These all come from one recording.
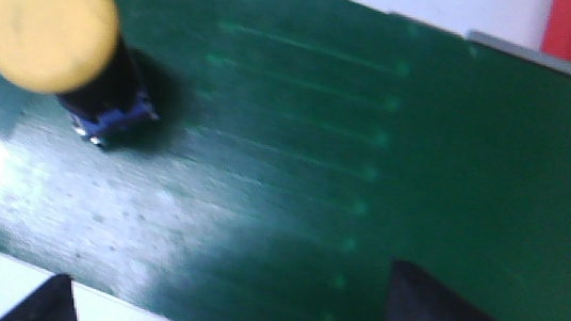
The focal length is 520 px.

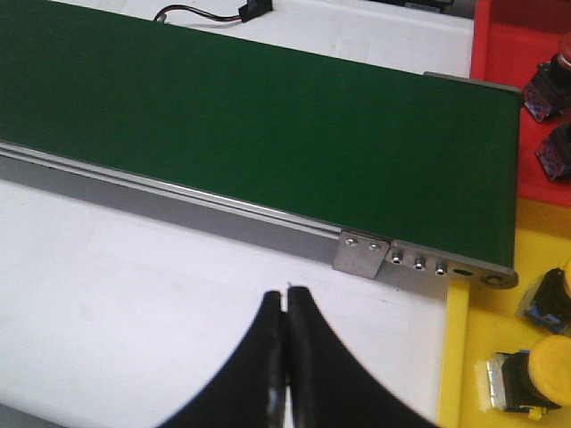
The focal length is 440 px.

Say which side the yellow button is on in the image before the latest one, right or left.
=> left
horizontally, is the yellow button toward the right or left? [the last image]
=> right
